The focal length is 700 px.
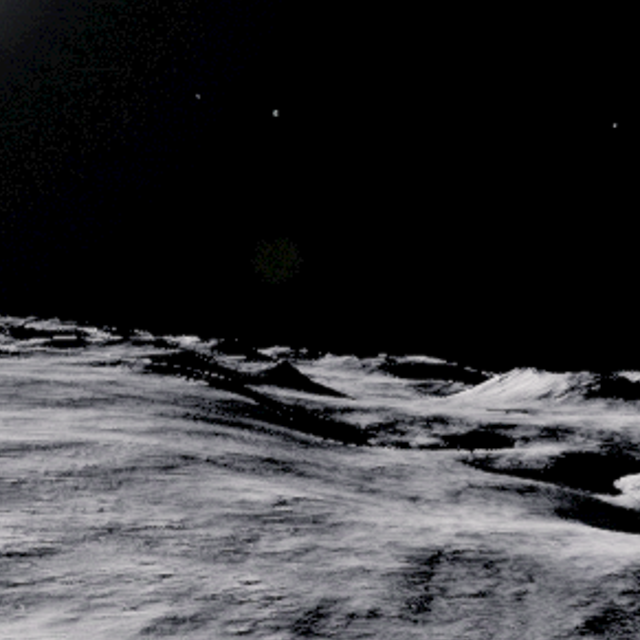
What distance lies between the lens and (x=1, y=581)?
147 feet

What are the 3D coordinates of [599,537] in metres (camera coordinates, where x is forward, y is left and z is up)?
(72.04, -30.99, -24.69)

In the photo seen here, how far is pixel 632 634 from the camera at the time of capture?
42.1m

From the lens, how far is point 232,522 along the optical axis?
60.7 metres

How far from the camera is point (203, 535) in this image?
56429mm

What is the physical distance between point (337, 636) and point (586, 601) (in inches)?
812

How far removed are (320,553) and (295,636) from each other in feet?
52.2

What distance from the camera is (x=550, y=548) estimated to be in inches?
2405

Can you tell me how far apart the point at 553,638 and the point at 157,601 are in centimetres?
2419

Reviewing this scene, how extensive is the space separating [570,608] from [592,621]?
220 cm

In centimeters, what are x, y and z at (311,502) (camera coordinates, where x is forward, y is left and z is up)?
(7314, 48, -2003)

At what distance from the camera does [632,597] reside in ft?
160

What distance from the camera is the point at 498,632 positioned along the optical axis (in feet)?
134

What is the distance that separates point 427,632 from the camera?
40.0 metres

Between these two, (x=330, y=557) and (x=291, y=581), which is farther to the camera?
(x=330, y=557)

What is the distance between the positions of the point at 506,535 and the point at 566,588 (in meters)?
17.2

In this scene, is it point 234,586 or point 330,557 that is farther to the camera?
point 330,557

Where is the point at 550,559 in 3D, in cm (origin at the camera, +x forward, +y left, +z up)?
(5682, -2012, -2127)

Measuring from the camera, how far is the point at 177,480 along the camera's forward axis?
7590 centimetres

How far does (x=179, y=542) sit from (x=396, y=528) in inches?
796
